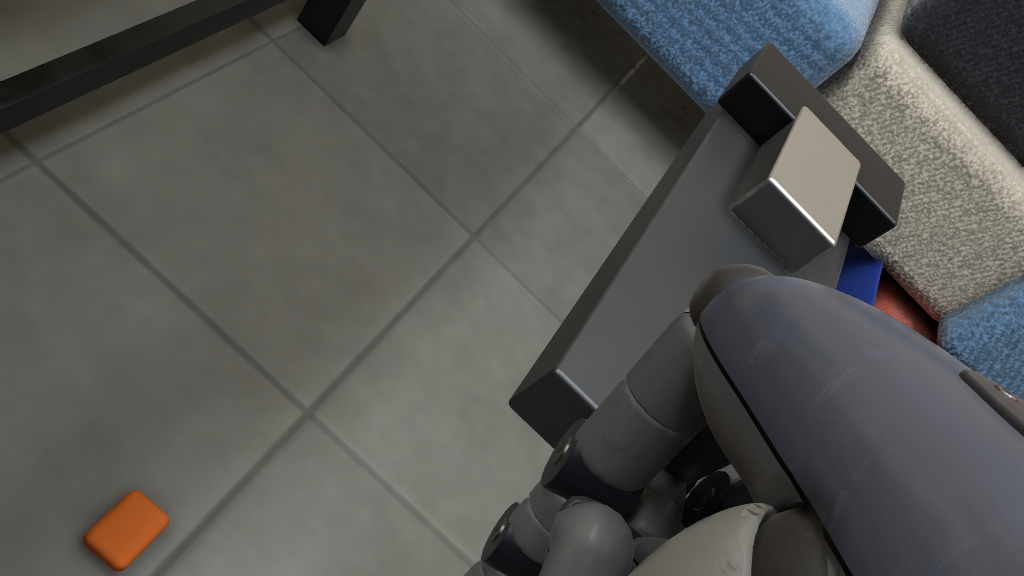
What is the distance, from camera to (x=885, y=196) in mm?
358

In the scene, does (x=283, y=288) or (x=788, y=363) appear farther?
(x=283, y=288)

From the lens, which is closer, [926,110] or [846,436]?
[846,436]

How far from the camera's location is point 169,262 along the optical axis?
1.178 m

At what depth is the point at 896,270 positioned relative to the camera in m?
1.968

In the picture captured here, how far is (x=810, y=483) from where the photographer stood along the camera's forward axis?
95mm

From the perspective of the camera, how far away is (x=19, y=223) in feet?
3.564

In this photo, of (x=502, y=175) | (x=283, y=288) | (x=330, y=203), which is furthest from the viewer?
(x=502, y=175)

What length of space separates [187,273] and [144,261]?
5.8cm

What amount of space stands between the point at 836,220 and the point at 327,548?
0.944 metres

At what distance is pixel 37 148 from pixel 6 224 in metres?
0.132

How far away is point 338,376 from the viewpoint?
124.1cm

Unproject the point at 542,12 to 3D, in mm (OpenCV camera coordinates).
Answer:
(75, -677, 2067)

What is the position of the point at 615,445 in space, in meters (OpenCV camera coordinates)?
(0.019, 0.029, 0.153)

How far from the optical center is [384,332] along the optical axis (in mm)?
1327

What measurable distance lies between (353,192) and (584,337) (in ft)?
4.075

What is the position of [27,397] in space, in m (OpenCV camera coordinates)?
(-0.570, 0.129, 0.991)

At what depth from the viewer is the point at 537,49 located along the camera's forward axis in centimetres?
197.3

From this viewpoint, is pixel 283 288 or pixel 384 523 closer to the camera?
pixel 384 523

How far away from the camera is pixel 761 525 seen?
10.4 centimetres

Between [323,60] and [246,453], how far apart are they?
776 millimetres

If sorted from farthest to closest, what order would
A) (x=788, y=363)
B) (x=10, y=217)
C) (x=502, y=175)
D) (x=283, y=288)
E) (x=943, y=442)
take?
(x=502, y=175) > (x=283, y=288) > (x=10, y=217) > (x=788, y=363) > (x=943, y=442)

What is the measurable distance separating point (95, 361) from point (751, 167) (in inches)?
37.66
